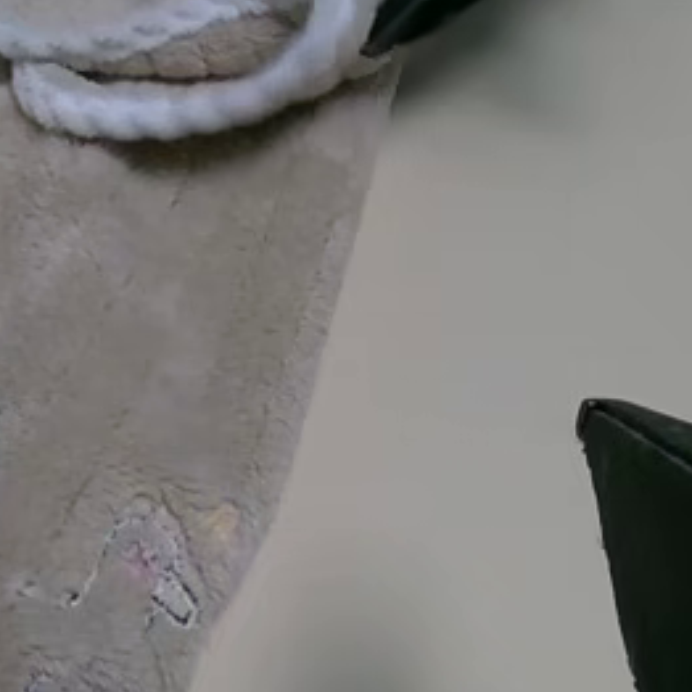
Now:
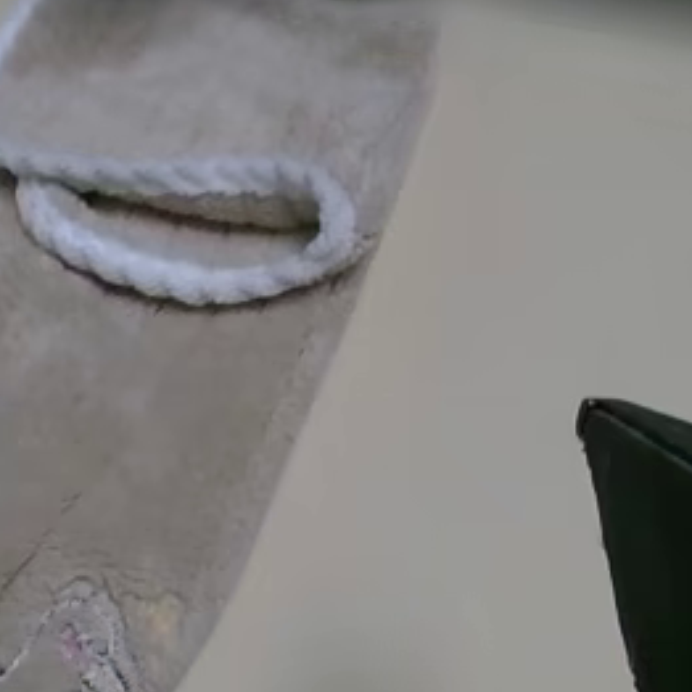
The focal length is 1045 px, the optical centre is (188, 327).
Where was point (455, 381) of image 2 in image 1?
[487, 264]
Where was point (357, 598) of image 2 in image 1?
[412, 491]
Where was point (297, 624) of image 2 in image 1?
[354, 522]
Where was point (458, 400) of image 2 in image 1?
[491, 283]
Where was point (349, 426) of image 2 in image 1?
[385, 317]
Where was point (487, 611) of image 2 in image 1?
[541, 496]
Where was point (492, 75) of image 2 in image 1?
out of view
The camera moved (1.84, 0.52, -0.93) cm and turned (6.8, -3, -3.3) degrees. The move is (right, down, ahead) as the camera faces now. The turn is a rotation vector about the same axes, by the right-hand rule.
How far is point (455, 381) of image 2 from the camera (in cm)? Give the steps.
Same point in image 1: (487, 264)
Lens distortion: small
Without the rotation = (487, 264) rotated by (-6.8, 3, 3.3) degrees = (547, 407)
Disparity in x = 547 - 455 = 92 px
Pixels from centre = 547 - 188 = 359 px
Depth = (focal length * move right - pixels from centre * move ahead) / disparity = (1045 * 1.84 - 359 * (-0.93)) / 92 = (1922.8 - (-333.87)) / 92 = 2256.67 / 92 = 24.5 cm
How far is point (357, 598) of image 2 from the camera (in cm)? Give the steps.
Same point in image 1: (412, 491)
Lens distortion: small
Without the rotation = (412, 491) rotated by (-6.8, 3, 3.3) degrees = (463, 639)
Disparity in x = 463 - 357 = 106 px
Pixels from centre = 463 - 188 = 275 px
Depth = (focal length * move right - pixels from centre * move ahead) / disparity = (1045 * 1.84 - 275 * (-0.93)) / 106 = (1922.8 - (-255.75)) / 106 = 2178.55 / 106 = 20.6 cm
